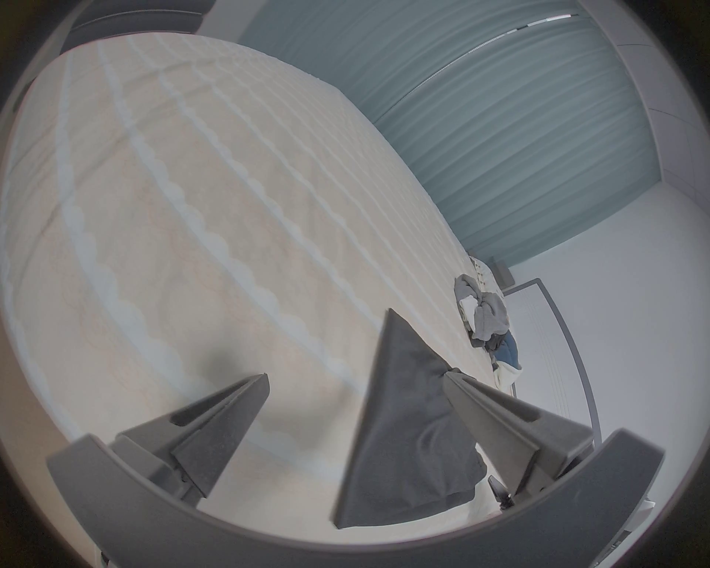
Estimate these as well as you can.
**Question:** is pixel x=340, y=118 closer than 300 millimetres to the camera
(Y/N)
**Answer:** N

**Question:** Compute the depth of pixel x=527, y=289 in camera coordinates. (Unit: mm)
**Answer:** 1217 millimetres, roughly.

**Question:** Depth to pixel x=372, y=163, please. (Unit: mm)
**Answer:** Roughly 486 millimetres.

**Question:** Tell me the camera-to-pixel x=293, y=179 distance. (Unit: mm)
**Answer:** Depth: 214 millimetres.

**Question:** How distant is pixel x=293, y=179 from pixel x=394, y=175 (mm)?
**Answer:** approx 523 millimetres

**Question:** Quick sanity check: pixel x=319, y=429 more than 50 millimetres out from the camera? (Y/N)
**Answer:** Y

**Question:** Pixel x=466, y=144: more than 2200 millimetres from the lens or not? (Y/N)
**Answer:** N

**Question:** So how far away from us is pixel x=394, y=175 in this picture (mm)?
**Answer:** It's 616 millimetres away.

